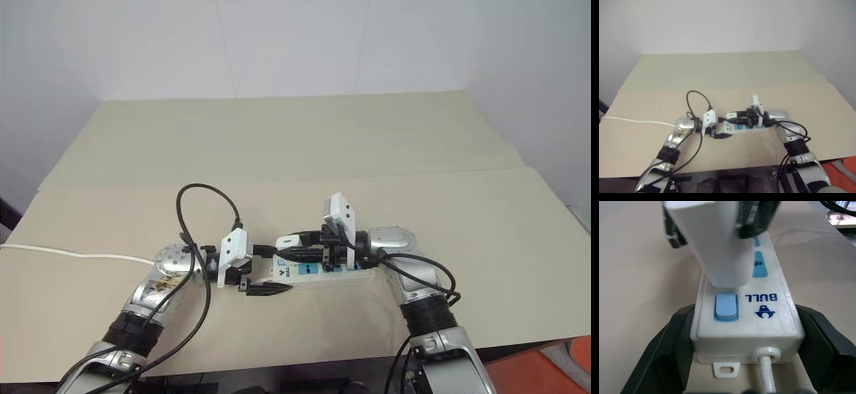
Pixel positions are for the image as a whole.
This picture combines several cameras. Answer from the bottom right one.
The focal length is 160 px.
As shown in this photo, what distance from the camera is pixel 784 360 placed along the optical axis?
0.09m

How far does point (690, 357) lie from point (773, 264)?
0.08 metres

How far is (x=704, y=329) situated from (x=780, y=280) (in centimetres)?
5.8

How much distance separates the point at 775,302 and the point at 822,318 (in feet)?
0.08

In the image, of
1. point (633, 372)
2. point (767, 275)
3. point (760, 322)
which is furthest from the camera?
point (767, 275)

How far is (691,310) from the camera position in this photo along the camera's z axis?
0.09 metres

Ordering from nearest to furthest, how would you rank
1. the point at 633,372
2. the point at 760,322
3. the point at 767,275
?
the point at 633,372
the point at 760,322
the point at 767,275

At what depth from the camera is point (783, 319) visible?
0.08 m

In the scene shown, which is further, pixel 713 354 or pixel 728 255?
pixel 713 354

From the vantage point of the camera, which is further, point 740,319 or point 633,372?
point 740,319

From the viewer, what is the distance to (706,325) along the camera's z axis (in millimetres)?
81

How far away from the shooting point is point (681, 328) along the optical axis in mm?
72

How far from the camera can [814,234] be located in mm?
209

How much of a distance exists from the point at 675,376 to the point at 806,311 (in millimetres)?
70

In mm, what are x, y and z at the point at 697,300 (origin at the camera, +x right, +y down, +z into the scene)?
(-18, 1, 94)

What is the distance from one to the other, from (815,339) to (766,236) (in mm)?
107

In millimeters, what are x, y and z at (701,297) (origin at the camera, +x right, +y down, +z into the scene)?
(-16, 0, 96)

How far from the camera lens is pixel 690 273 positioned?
0.512 ft

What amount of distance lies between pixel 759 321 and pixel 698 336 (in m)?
0.03

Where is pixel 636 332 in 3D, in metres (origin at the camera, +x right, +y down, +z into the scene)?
(-0.065, 0.024, 0.111)

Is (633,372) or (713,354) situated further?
(713,354)

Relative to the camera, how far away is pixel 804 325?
0.260ft

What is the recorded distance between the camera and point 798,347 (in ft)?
0.27
